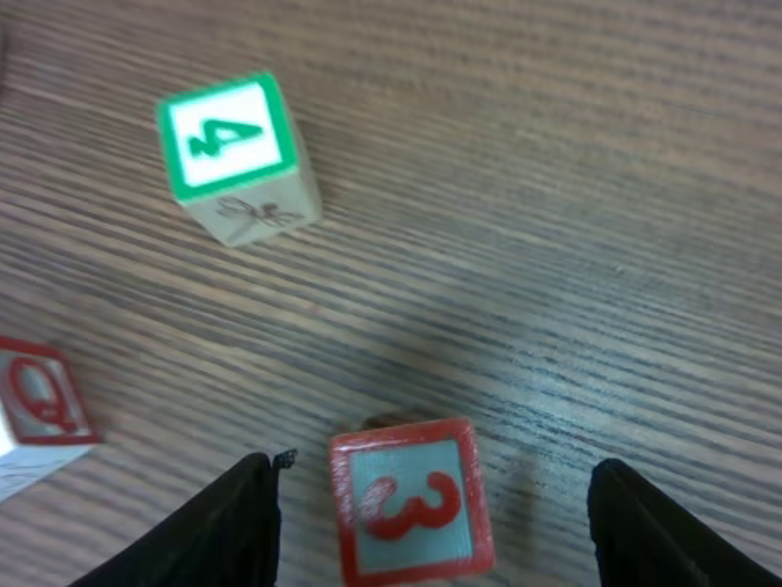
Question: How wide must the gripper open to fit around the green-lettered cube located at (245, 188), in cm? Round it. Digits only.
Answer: 3

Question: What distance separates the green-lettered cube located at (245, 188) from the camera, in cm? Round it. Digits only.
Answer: 12

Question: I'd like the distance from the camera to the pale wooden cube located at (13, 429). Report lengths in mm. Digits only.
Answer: 110

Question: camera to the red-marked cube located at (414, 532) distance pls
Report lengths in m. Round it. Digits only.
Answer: 0.10

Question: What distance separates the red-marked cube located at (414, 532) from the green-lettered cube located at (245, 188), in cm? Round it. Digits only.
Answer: 9

